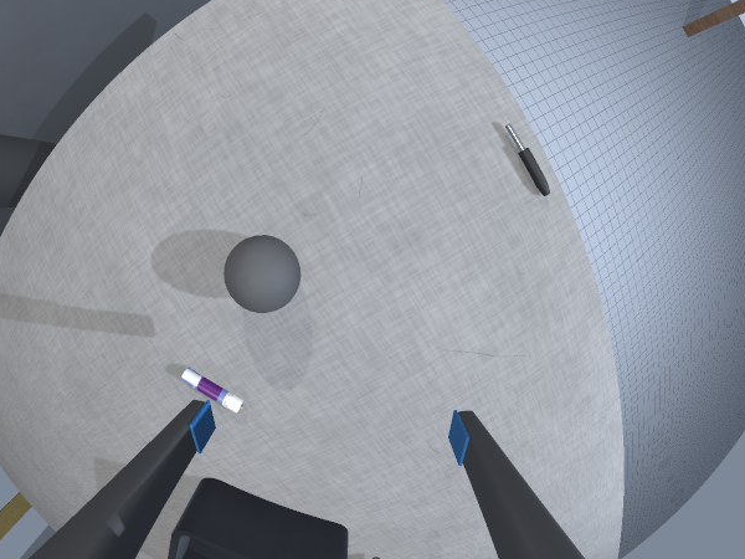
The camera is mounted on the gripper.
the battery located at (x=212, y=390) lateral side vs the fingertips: Left
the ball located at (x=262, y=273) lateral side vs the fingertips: Left
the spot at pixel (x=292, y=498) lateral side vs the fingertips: Left
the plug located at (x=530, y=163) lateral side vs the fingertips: Right
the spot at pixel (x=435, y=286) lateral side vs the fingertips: Right
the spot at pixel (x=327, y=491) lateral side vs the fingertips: Left
